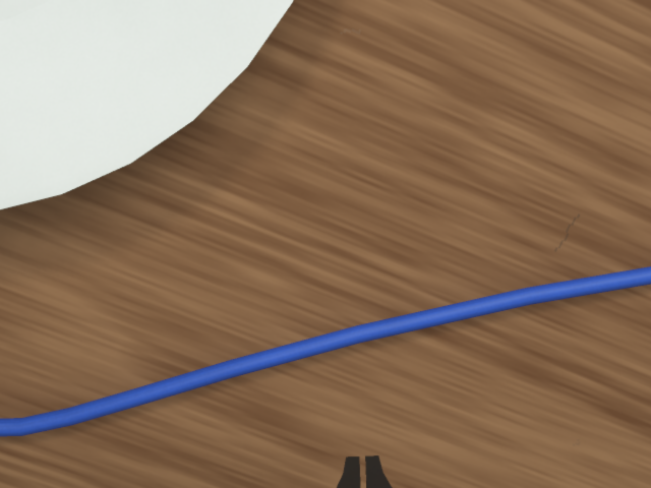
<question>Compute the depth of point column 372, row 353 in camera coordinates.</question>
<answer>21.3 centimeters</answer>
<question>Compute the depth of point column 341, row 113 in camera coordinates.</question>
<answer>20.2 centimeters</answer>
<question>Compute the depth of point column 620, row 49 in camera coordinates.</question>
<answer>20.1 centimeters</answer>
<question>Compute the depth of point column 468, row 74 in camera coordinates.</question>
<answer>20.1 centimeters</answer>
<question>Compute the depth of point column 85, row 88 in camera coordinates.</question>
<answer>18.6 centimeters</answer>
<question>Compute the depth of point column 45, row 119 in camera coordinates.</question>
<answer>18.6 centimeters</answer>
